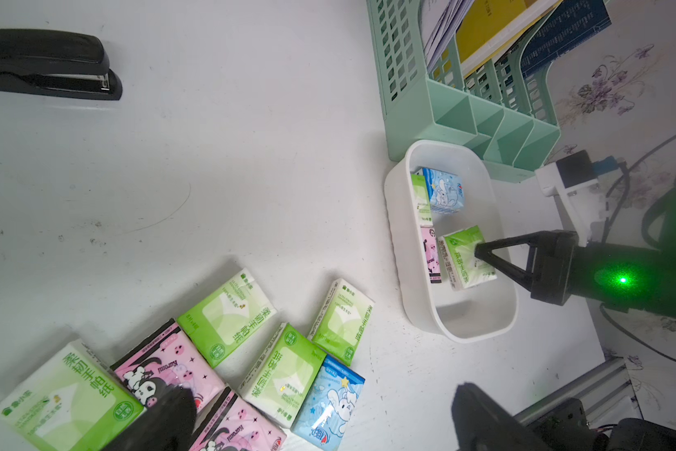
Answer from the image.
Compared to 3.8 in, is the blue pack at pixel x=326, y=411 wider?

No.

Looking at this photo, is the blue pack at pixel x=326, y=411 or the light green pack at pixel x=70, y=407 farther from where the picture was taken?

The blue pack is deeper.

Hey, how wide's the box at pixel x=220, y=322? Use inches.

Close to 2.0 in.

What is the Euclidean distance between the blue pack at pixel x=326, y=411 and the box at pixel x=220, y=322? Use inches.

Just about 5.2 in.

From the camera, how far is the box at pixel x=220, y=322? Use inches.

9.8 in or so.

